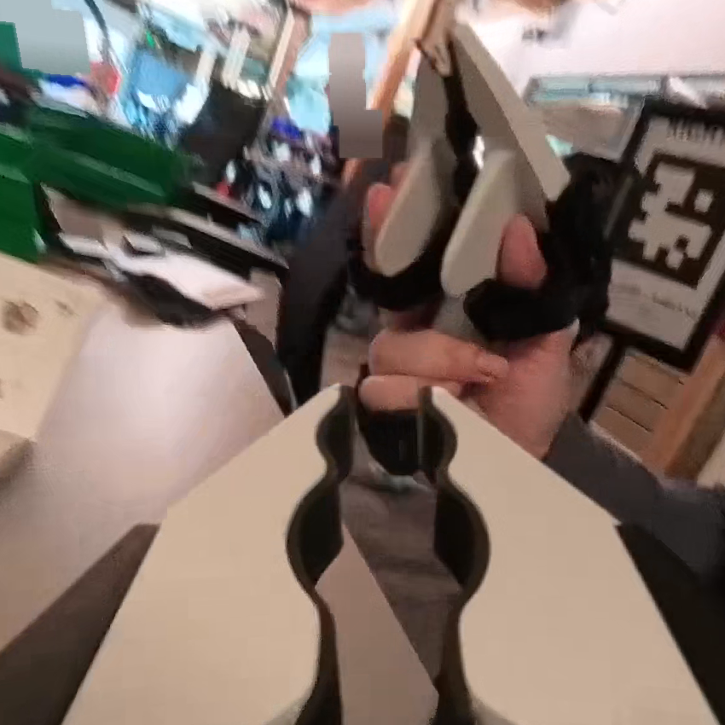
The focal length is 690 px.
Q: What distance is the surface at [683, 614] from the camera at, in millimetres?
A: 76 mm
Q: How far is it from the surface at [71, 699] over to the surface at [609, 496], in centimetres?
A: 34.3 cm
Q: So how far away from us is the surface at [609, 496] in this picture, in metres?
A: 0.365 m
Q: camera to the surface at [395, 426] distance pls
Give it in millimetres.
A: 268 mm
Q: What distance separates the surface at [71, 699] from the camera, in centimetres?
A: 6.8 cm
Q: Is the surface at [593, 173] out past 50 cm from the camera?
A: no
